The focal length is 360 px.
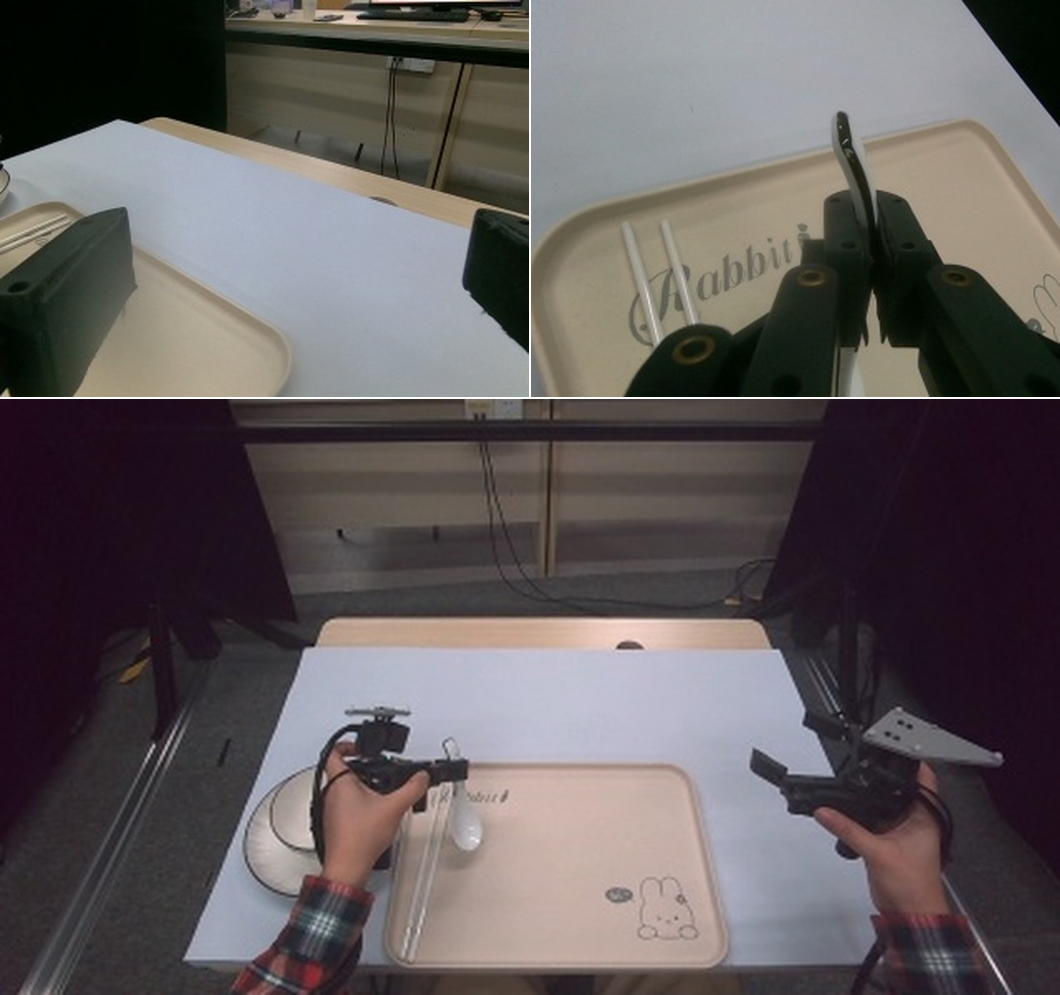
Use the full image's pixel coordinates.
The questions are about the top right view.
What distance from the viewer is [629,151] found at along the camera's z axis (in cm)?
19.7

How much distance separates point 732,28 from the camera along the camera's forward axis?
0.277 m

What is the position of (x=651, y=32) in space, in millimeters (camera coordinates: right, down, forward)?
(-94, -109, 242)

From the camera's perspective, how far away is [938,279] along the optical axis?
0.226 ft

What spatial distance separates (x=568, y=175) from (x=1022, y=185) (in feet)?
1.199

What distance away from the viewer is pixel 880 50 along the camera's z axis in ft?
1.172

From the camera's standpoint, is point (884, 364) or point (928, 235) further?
point (928, 235)

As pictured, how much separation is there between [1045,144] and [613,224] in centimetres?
47.9

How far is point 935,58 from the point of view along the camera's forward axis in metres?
0.400

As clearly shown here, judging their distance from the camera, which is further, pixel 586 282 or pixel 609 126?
pixel 609 126

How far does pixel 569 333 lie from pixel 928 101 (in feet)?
1.103

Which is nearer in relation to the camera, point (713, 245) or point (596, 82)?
point (713, 245)

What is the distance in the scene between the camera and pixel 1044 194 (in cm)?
36.3

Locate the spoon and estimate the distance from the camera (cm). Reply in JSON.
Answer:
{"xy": [852, 157], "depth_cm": 8.5}

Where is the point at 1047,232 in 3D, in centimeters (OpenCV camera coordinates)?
(24.2, 3.3, 32.1)

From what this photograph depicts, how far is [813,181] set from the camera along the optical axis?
23.4 centimetres

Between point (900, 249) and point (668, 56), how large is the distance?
21.9 cm

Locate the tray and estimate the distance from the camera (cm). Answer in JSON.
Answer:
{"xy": [974, 191], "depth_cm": 30.7}

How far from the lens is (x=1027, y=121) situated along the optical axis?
432 millimetres
